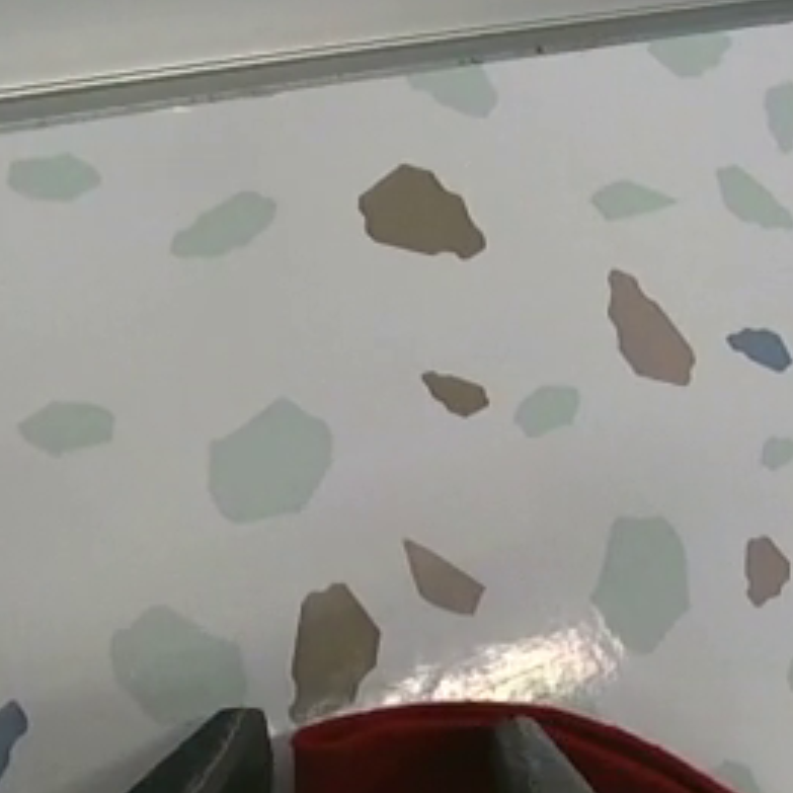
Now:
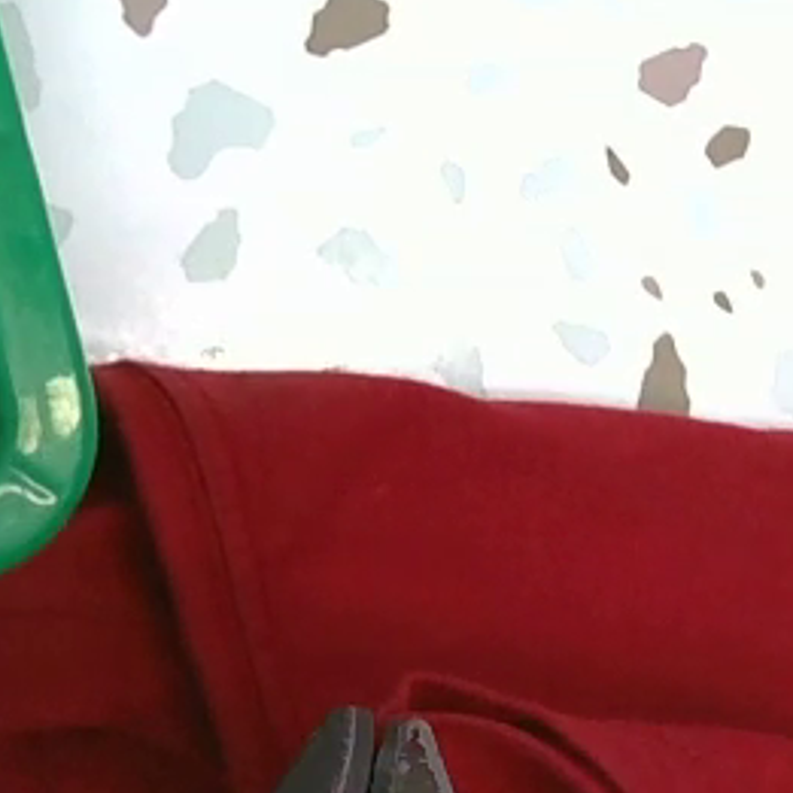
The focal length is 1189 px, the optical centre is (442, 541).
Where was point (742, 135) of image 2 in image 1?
out of view
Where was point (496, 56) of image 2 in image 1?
out of view
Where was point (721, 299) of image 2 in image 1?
out of view
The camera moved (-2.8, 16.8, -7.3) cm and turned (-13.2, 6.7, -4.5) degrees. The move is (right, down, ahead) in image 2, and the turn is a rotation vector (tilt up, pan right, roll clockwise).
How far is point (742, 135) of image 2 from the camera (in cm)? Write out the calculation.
In image 1: out of view, so can't triangulate
Depth ≈ 26.8 cm
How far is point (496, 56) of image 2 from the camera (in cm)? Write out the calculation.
In image 1: out of view, so can't triangulate
Depth ≈ 23.9 cm
